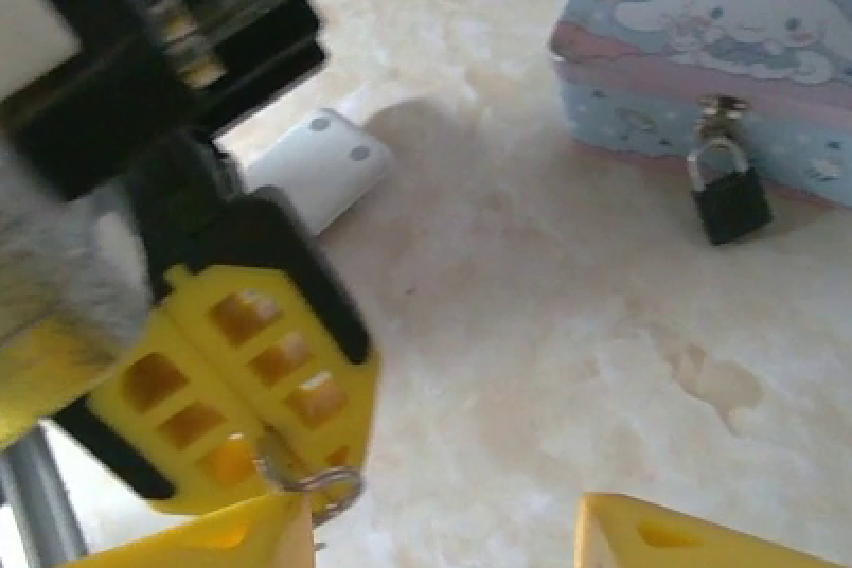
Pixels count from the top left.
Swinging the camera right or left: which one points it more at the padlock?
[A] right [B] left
[A]
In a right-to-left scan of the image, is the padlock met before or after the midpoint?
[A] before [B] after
[A]
